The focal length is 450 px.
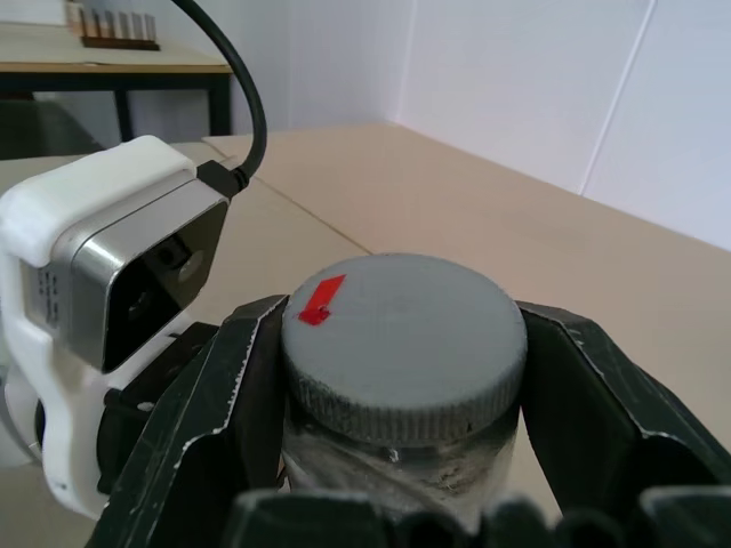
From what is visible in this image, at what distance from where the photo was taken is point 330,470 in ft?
0.265

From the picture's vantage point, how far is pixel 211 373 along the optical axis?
6.8cm

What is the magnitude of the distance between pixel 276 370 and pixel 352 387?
0.018 meters

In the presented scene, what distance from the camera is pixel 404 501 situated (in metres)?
0.078

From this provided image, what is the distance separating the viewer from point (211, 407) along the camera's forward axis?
0.201 ft

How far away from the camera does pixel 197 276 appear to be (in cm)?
13.2

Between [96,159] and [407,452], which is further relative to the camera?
[96,159]

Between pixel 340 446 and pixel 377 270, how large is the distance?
3.9cm

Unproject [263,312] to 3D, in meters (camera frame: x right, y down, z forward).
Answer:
(-0.019, 0.009, 0.088)

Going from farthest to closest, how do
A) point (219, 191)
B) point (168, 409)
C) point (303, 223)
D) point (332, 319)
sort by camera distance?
point (303, 223)
point (219, 191)
point (332, 319)
point (168, 409)

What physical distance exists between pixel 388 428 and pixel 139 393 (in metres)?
0.091

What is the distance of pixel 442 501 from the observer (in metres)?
0.079

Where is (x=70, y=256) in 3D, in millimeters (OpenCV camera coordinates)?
(-60, -2, 93)

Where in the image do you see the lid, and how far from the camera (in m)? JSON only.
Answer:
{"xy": [404, 343], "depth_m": 0.081}

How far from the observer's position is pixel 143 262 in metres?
0.100

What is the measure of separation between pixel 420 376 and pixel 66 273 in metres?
0.077

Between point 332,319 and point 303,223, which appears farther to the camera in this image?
point 303,223

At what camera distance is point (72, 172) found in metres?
0.099
